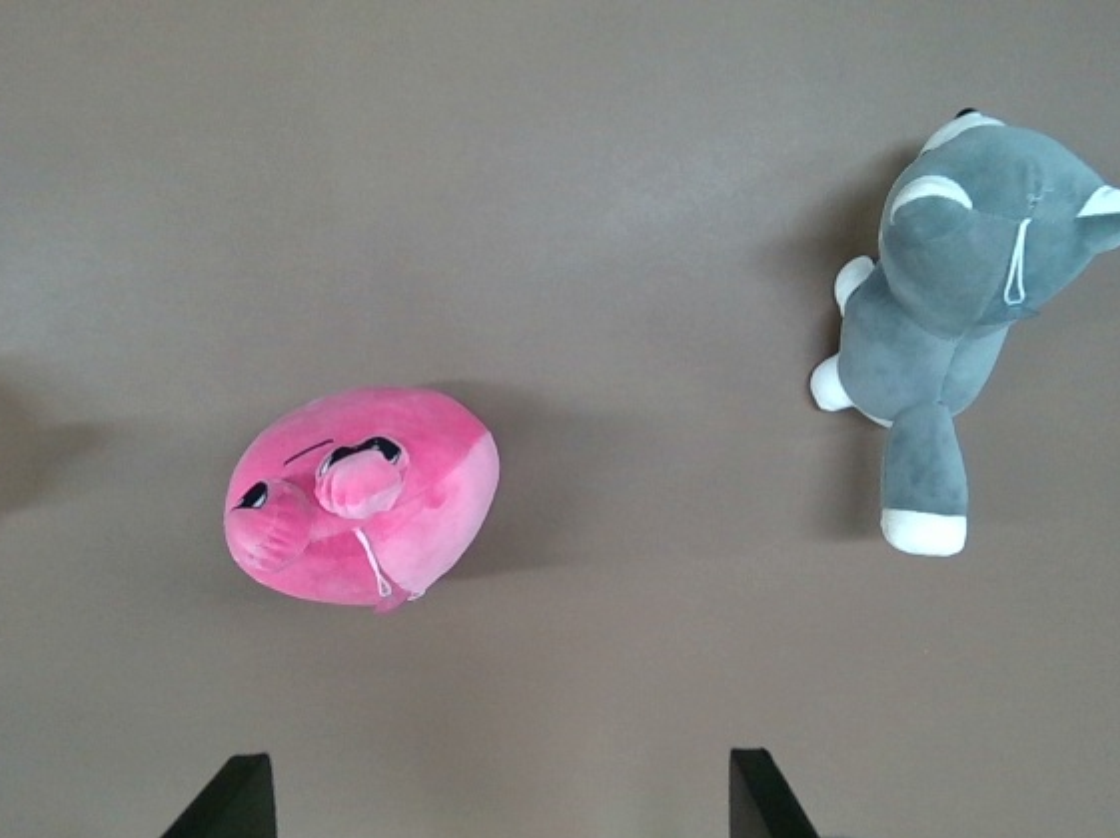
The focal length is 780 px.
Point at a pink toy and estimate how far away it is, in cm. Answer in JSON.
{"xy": [360, 497], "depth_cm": 41.7}
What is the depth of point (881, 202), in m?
0.551
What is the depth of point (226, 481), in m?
0.610
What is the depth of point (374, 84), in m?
0.538
